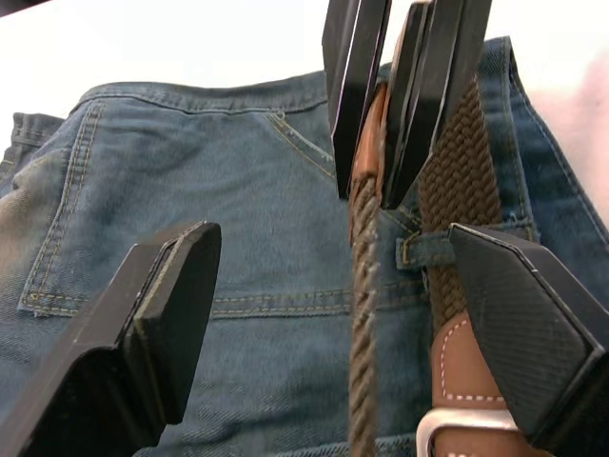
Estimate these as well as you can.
Q1. Which object lies further away from the lens, point x=315, y=435 or point x=596, y=391?
A1. Point x=315, y=435.

Q2. Estimate the real-world distance between point x=481, y=208 and point x=315, y=435.
A2. 107 mm.

Q3. Is the separation between point x=423, y=367 and the camera under 300 mm?
A3. Yes.

Q4. Point x=516, y=200 and point x=435, y=345: which is further from the camera?
A4. Point x=516, y=200.

Q5. Judging from the image, how far is point x=212, y=388 from point x=516, y=200?
A5. 148 mm.

